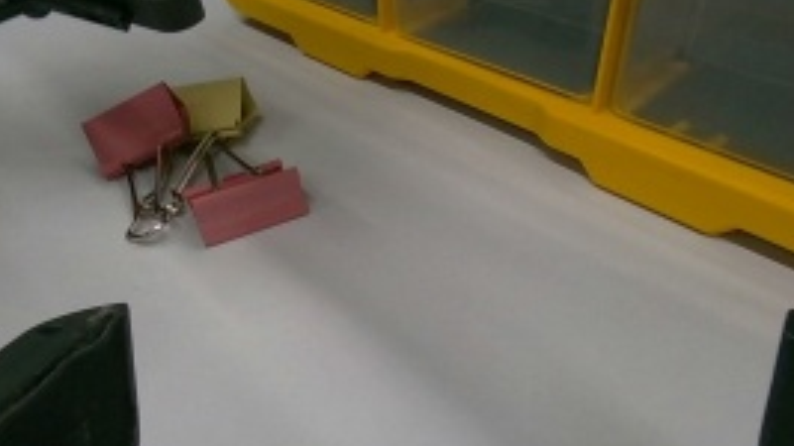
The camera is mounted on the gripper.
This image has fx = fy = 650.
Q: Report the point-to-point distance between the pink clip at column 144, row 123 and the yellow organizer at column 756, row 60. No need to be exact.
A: 23 cm
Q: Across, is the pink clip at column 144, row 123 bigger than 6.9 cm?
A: no
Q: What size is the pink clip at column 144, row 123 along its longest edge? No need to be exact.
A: 4 cm
